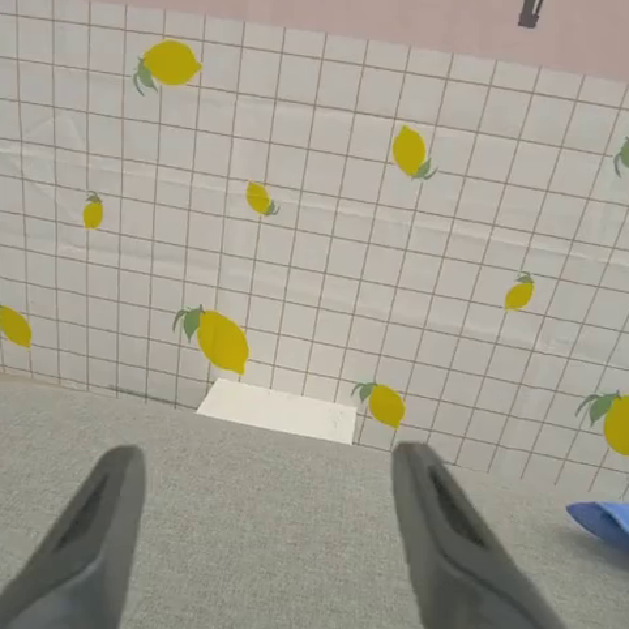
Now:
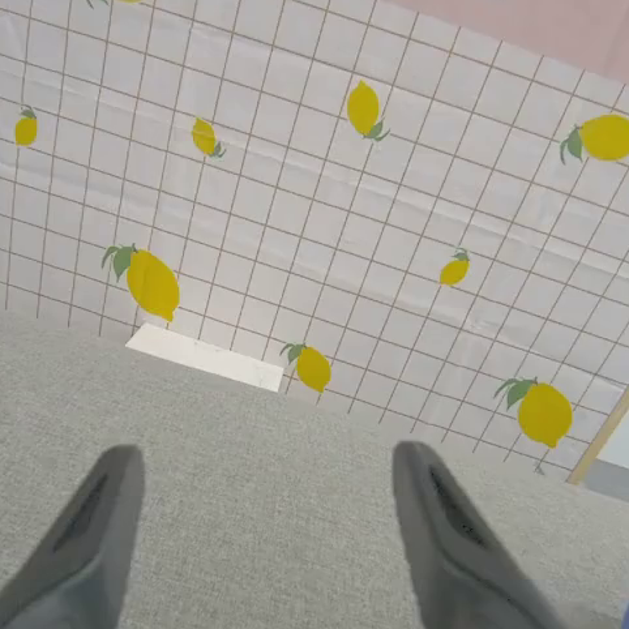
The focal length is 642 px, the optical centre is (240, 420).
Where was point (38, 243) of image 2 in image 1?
[112, 315]
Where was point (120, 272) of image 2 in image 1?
[191, 333]
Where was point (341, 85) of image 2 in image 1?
[385, 132]
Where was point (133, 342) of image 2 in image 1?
[209, 398]
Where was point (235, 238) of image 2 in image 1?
[297, 288]
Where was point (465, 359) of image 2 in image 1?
[540, 380]
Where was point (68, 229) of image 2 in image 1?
[139, 299]
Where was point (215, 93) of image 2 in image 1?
[265, 156]
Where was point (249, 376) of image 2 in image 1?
[323, 419]
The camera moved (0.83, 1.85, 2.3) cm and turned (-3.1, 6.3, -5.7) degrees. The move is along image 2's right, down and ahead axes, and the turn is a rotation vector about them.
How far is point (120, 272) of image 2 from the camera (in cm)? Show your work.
In image 1: (191, 333)
Lens distortion: small
Without the rotation = (191, 333) rotated by (3.1, -6.3, 5.7) degrees = (129, 288)
Disparity in y = 288 - 272 = 16 px
Pixels from centre = 288 - 420 = -132 px
Depth = (focal length * move down - pixels from centre * move ahead) / disparity = (642 * 1.85 - (-132) * 2.3) / 16 = (1187.7 - (-303.6)) / 16 = 1491.3 / 16 = 93.2 cm
